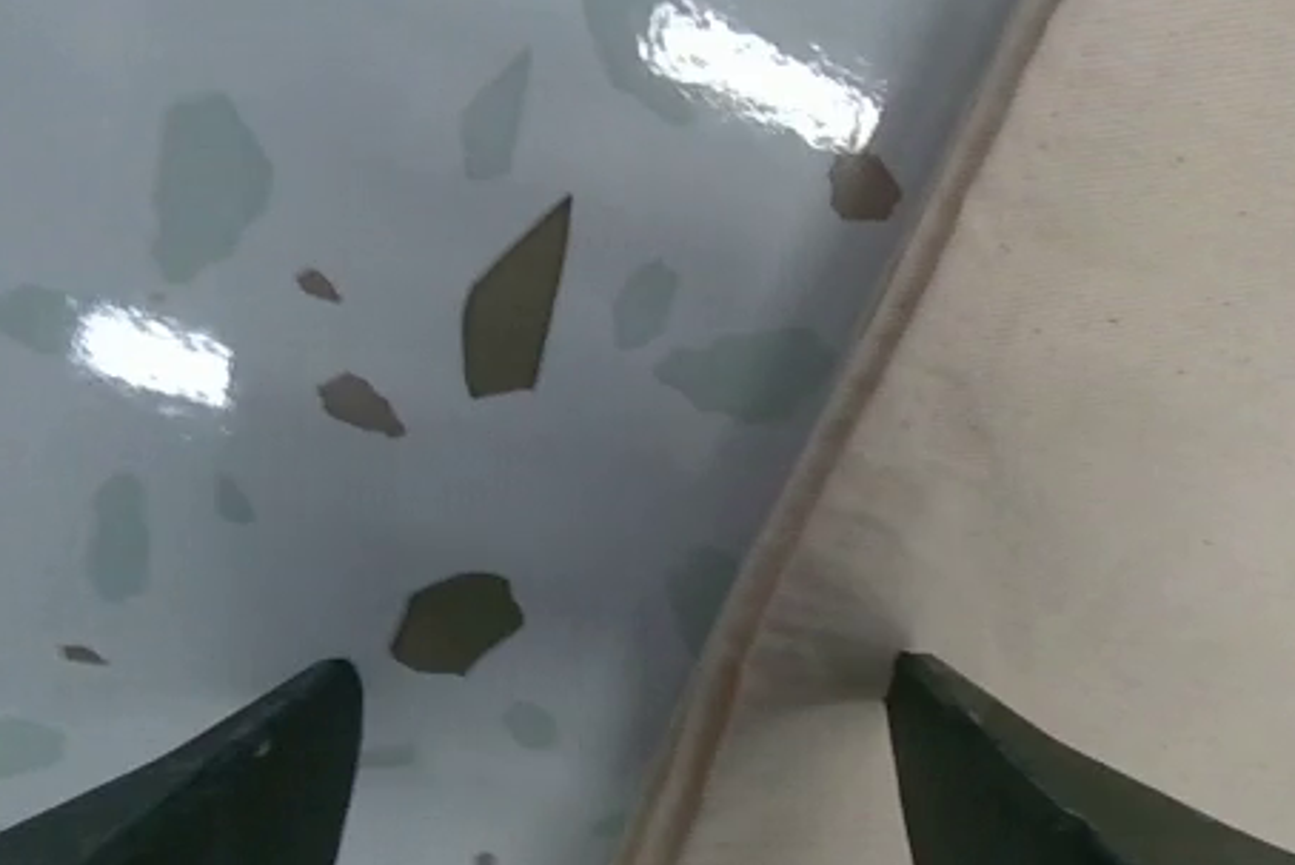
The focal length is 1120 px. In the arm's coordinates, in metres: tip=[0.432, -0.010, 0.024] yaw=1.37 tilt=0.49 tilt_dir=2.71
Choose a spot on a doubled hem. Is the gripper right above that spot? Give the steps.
Doubled hem: pixel (668, 849)
Going straight down, the gripper lands at: (621, 633)
Gap right in the image ~ 0.006 m
Gap up in the image ~ -0.027 m
Image right, in the arm's axes = (cos(yaw), sin(yaw)) = (cos(1.37), sin(1.37)) = (0.199, 0.980)
Image up, in the arm's axes = (-sin(yaw), cos(yaw)) = (-0.980, 0.199)
Move = gap right * image right + gap up * image up = 0.006 * (0.199, 0.980) + (-0.027) * (-0.980, 0.199) = (0.028, 0.001) m
Target = tip + move = (0.432, -0.010) + (0.028, 0.001) = (0.460, -0.009) m
Distance to move = sqrt(0.028**2 + 0.001**2) = 0.028 m
Lined up (within 0.02 m)? 0.028 >= 0.02, so no
